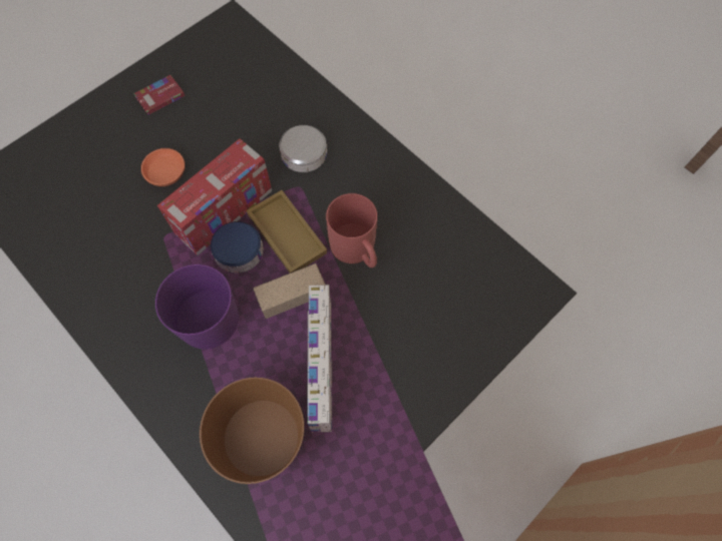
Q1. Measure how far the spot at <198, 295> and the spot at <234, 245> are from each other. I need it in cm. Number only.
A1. 10.2

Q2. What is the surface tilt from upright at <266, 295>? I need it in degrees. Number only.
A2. 90

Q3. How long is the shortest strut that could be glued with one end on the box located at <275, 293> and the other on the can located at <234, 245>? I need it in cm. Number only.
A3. 4.9

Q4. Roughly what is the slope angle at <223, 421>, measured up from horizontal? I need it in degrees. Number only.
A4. 79

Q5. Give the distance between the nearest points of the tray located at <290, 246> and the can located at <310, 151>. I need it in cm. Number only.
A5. 5.3

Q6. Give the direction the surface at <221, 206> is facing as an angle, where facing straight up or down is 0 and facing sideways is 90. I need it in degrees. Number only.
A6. 90

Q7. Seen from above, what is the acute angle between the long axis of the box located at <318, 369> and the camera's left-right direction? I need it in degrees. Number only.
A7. 89

